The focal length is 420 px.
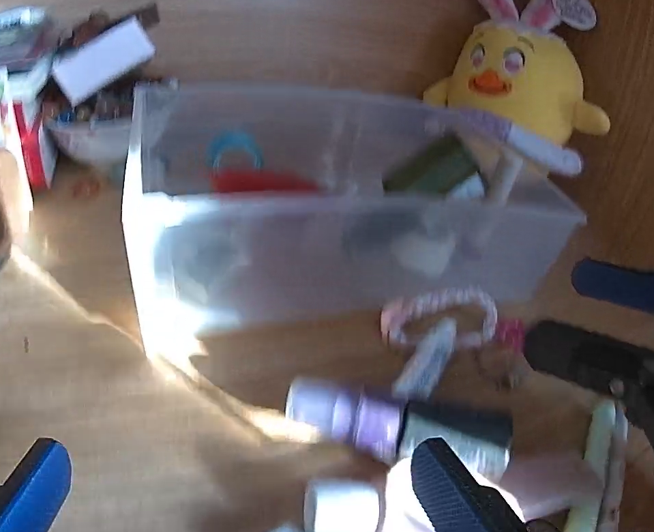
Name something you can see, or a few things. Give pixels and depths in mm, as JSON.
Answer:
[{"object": "small white cap", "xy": [339, 508], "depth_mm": 124}, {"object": "purple bottle", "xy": [350, 412], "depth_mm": 149}]

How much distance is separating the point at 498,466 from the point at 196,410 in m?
0.123

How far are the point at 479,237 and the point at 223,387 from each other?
0.478 ft

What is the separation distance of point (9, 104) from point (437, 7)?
1.386 feet

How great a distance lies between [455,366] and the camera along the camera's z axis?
211 millimetres

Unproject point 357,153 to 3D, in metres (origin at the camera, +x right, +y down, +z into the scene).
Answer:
(0.027, -0.091, 0.335)

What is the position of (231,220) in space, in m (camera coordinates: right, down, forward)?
(-0.035, -0.017, 0.152)

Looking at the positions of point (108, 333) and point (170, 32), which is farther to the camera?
point (170, 32)

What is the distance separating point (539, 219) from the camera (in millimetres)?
213

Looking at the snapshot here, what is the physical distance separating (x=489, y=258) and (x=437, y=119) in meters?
0.162

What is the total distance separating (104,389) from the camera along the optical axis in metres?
0.158

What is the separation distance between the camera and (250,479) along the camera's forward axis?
14.3 cm

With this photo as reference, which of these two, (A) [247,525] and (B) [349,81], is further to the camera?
(B) [349,81]

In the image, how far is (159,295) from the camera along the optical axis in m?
0.163

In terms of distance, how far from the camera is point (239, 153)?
28.1cm

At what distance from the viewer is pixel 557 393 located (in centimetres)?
21.2

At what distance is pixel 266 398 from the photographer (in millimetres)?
174

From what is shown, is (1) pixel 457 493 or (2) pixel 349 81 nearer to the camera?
(1) pixel 457 493
